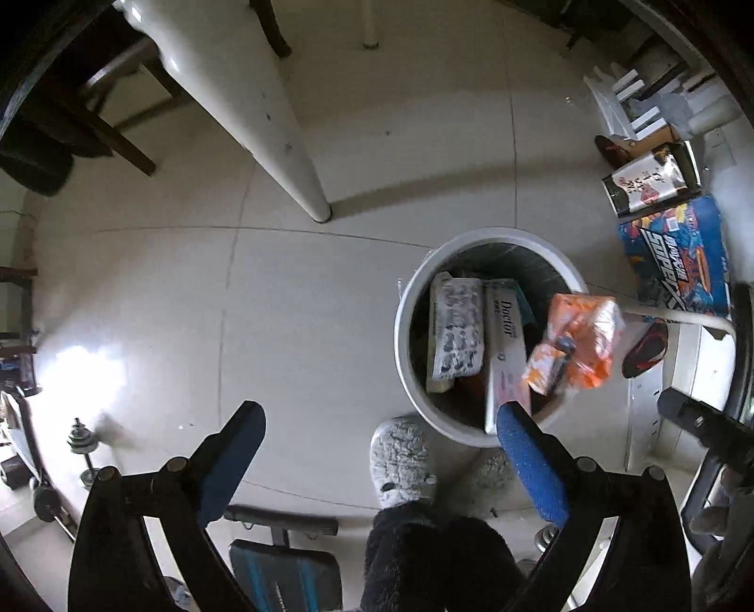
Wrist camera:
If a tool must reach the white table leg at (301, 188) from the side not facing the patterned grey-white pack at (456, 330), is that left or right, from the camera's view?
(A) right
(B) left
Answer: B
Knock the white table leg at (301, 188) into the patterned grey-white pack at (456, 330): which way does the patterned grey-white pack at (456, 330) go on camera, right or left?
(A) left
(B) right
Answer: B
